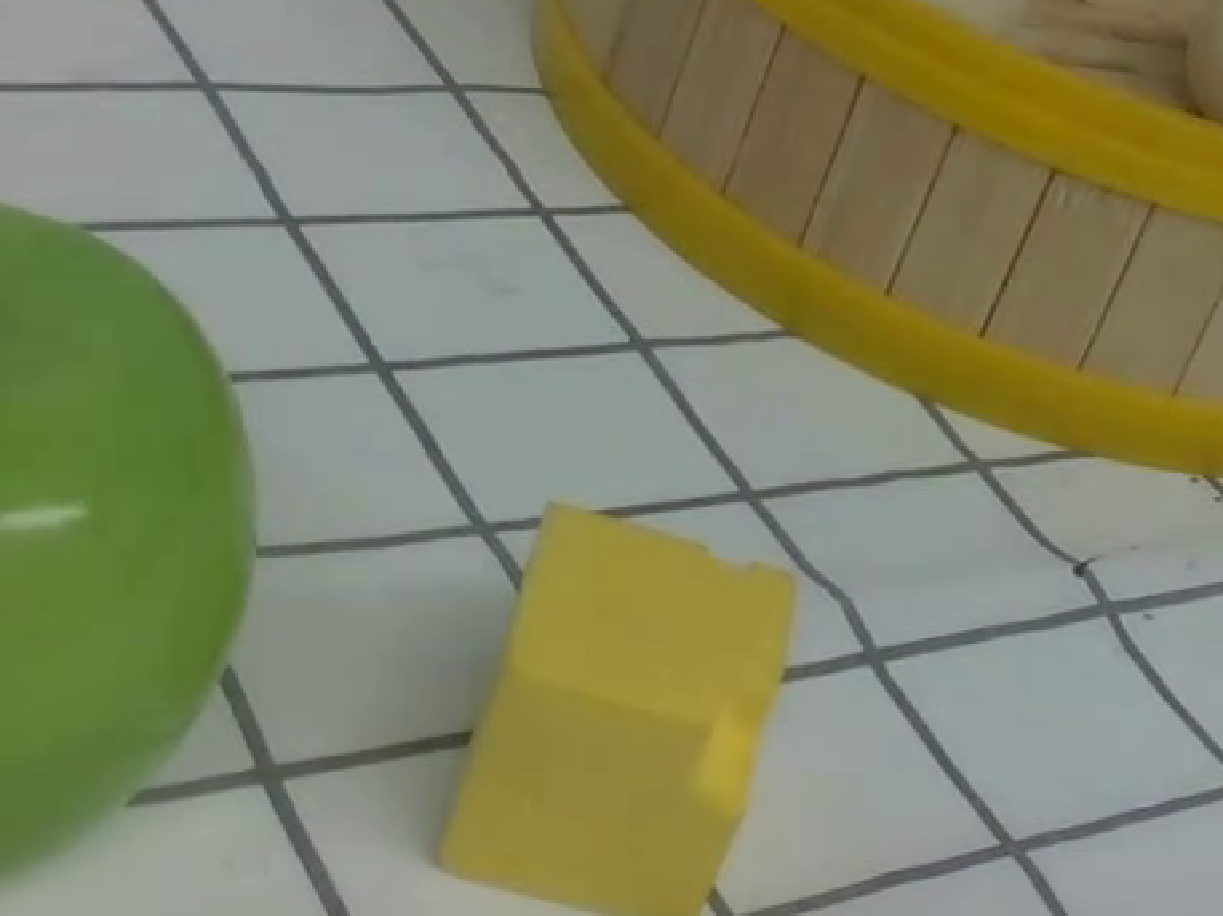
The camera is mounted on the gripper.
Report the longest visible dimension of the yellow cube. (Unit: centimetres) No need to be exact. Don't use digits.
Five centimetres.
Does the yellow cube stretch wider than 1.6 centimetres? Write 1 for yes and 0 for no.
1
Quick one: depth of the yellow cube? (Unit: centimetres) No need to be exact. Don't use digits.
Thirty centimetres.
